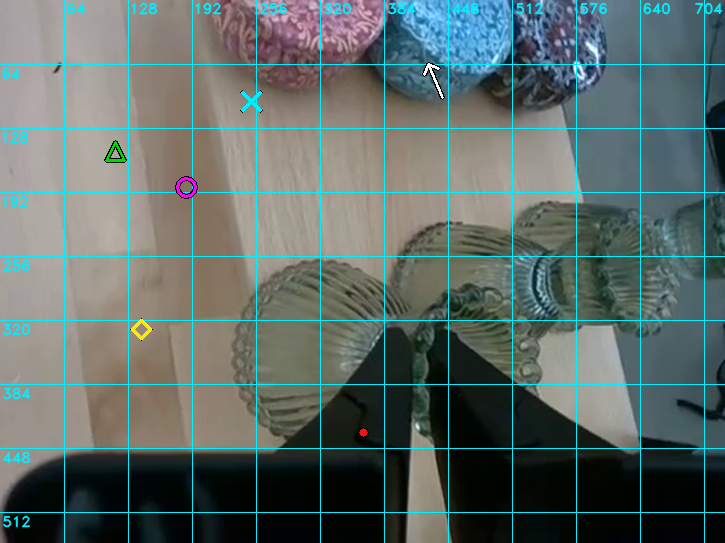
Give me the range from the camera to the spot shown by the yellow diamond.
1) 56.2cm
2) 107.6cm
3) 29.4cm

3

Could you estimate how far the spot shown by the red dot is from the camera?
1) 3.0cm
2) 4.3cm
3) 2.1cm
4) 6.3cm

4

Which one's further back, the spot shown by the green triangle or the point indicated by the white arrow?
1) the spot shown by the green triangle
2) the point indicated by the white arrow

1

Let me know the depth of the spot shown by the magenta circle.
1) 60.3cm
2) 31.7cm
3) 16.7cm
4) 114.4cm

2

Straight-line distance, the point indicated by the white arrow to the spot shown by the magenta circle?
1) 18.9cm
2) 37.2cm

1

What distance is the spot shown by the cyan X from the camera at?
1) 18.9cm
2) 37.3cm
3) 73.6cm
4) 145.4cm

1

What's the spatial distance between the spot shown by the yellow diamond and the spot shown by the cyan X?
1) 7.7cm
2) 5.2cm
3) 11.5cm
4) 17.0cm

4

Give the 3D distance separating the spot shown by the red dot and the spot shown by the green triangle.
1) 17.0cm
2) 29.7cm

2

